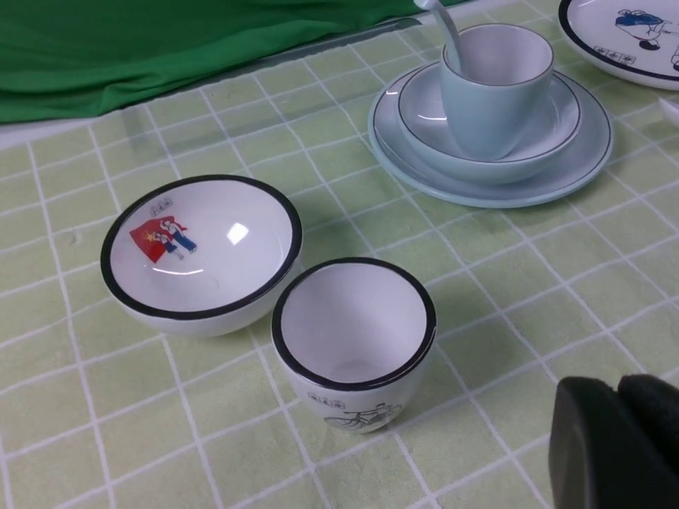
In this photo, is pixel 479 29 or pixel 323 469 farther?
pixel 479 29

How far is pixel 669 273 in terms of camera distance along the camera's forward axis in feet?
1.296

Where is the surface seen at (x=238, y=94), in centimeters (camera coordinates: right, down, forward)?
(-8.4, -13.4, 54.0)

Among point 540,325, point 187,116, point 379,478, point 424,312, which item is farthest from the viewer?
point 187,116

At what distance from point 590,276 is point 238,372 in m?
0.224

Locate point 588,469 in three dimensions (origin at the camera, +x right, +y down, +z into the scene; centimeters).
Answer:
(3.6, 3.1, 9.1)

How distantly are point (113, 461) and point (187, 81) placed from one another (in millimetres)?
332

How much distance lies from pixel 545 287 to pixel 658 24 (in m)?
0.334

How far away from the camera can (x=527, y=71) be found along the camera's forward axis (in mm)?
423

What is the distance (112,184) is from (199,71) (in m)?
0.137

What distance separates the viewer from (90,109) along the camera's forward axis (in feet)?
1.746

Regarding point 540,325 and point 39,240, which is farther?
point 39,240

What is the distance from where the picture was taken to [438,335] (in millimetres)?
373

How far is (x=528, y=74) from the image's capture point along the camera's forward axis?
0.423 metres

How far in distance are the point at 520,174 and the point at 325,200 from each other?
0.135m

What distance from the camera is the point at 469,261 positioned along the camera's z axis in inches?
16.11

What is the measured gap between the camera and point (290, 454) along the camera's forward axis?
13.00 inches

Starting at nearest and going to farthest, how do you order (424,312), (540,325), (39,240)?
(424,312), (540,325), (39,240)

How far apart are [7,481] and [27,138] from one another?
0.287m

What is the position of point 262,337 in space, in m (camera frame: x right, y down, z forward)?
(-0.045, 0.049, 0.377)

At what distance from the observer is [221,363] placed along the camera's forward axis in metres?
0.367

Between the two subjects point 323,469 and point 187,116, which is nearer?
point 323,469

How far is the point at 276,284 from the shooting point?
340mm
